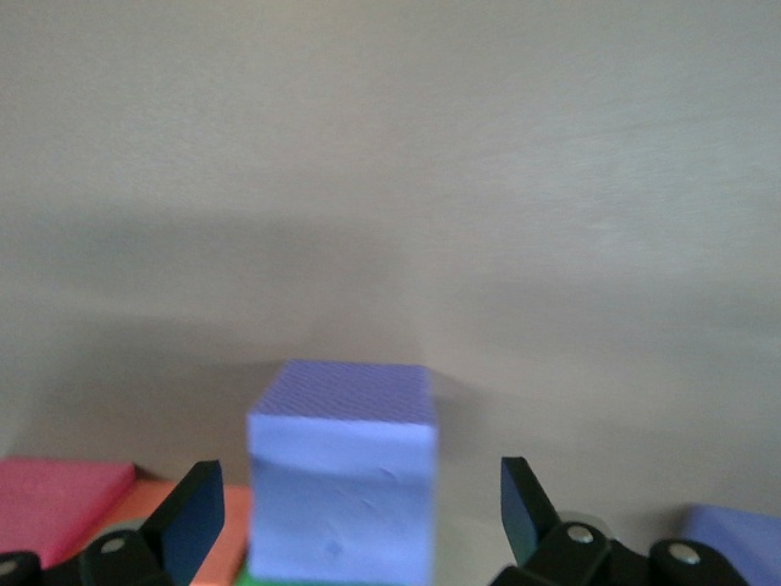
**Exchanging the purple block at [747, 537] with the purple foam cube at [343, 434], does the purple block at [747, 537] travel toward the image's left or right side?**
left

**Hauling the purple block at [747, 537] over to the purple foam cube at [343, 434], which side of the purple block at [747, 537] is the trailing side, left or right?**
right

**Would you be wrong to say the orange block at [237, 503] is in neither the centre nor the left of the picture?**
yes

